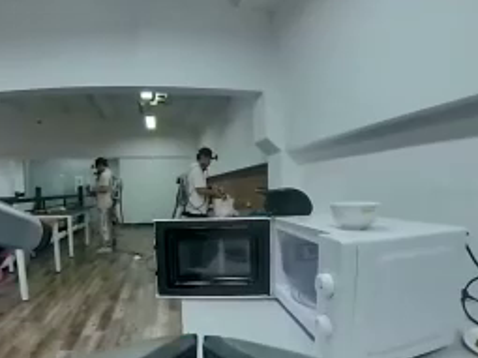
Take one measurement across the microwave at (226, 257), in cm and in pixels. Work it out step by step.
True span ≈ 34.4 cm
Opposite edges: (156, 257), (268, 257)
Span in the image = 268 - 156 = 112 px
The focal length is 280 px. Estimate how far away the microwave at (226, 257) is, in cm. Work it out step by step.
Depth = focal length · true span / span in the image = 280 · 34.4 / 112 = 86.0 cm
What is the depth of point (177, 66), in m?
2.774
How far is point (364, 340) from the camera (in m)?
0.415
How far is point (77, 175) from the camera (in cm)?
532.3
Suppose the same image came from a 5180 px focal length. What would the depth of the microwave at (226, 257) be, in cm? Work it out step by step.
Depth = focal length · true span / span in the image = 5180 · 34.4 / 112 = 1591.0 cm
